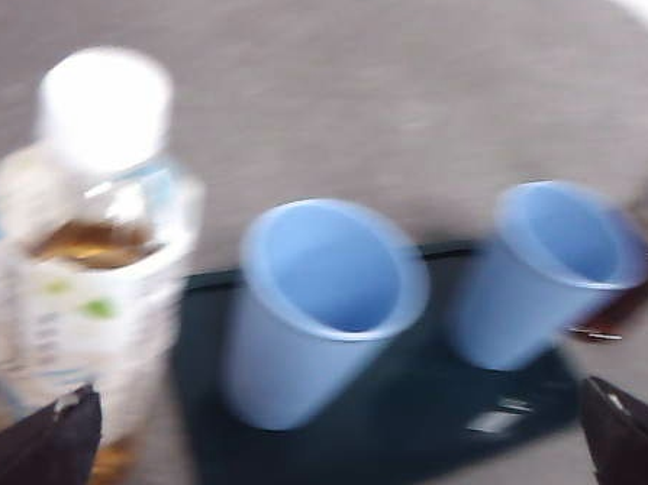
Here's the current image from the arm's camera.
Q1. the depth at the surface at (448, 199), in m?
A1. About 0.567 meters from the camera.

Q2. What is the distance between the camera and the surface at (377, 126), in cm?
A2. Around 60.9 centimeters.

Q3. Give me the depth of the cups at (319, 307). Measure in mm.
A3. Close to 366 millimeters.

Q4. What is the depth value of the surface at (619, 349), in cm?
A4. 49.6 centimeters from the camera.

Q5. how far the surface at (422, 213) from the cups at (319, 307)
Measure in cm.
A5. About 20.6 centimeters.

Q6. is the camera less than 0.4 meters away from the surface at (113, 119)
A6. Yes

